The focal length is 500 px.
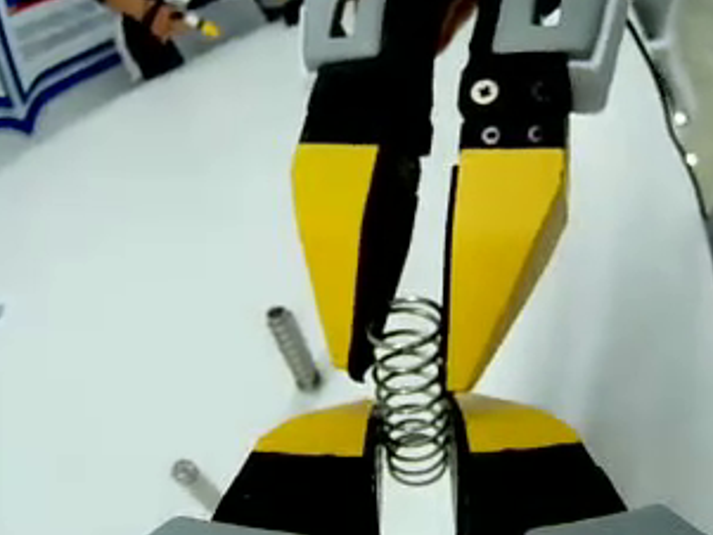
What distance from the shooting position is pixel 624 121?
0.45 meters

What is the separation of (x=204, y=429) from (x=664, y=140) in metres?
0.45

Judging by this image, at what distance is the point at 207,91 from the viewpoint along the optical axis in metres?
0.94

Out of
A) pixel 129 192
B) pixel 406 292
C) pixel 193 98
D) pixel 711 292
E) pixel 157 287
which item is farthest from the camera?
pixel 193 98

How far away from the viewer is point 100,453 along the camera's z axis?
272 millimetres

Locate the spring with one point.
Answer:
(410, 394)

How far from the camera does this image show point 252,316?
35.3 cm

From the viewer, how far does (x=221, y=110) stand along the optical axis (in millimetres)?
792

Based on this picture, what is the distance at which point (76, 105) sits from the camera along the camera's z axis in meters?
2.08

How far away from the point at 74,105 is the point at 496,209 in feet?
8.35

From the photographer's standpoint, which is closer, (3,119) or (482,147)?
(482,147)

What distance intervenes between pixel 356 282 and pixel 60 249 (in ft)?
1.74

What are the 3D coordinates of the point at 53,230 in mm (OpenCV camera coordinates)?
(-385, -28, 555)

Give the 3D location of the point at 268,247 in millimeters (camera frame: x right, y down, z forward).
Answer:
(-74, -16, 418)

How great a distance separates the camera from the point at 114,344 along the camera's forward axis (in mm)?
355

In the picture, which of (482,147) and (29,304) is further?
(29,304)

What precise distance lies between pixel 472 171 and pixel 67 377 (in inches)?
14.15

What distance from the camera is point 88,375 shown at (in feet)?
1.09
